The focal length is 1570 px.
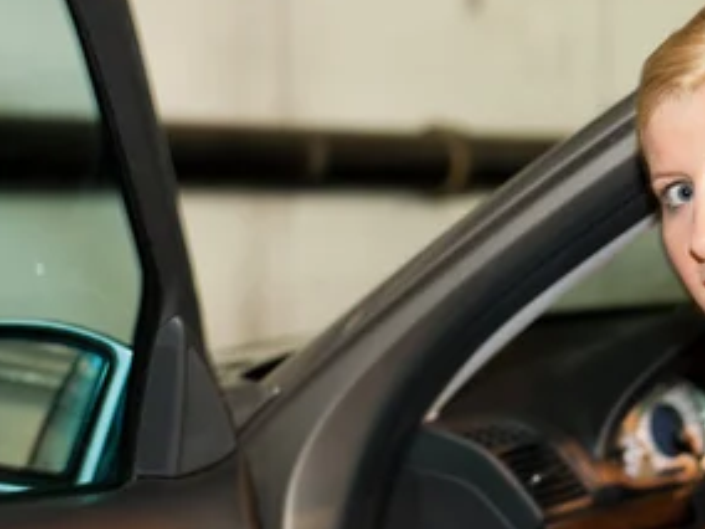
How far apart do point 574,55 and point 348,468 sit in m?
3.58

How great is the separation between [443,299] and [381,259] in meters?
3.06

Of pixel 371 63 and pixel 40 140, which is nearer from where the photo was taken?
pixel 40 140

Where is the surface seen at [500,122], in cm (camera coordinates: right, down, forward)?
(47, -45, 494)

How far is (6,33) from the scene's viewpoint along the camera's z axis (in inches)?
64.4

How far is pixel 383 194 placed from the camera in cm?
469

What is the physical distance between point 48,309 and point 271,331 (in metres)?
3.00

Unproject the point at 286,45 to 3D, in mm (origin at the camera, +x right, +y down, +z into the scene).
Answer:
(-187, -626, 4519)

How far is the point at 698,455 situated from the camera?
7.31 ft

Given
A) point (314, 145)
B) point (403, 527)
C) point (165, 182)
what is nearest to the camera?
point (165, 182)

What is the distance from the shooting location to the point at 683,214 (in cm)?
129

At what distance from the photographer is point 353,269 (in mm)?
4707

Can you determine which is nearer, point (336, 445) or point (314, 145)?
point (336, 445)

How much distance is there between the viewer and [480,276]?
1629 mm

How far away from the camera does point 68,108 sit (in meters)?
1.64

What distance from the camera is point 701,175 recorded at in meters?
1.26

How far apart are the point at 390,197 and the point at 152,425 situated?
3187mm

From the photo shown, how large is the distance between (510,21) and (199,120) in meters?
1.19

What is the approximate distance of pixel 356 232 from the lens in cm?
467

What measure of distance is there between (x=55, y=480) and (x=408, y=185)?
3151 millimetres

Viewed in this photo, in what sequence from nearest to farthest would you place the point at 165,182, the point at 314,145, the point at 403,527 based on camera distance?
1. the point at 165,182
2. the point at 403,527
3. the point at 314,145

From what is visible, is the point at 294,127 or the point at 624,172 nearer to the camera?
the point at 624,172

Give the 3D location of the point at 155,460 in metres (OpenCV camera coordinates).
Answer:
(-0.19, 0.19, 1.55)
